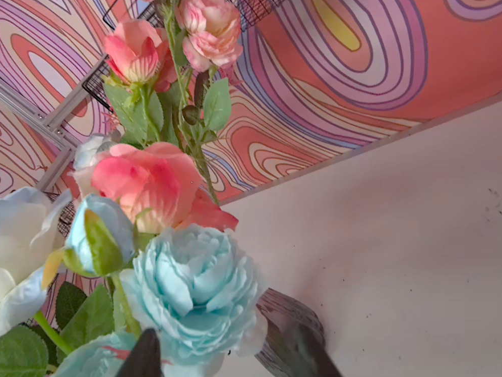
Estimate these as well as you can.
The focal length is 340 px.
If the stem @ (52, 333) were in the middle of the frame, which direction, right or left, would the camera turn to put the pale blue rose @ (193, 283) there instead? right
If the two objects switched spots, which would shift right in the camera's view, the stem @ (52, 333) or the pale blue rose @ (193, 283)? the stem
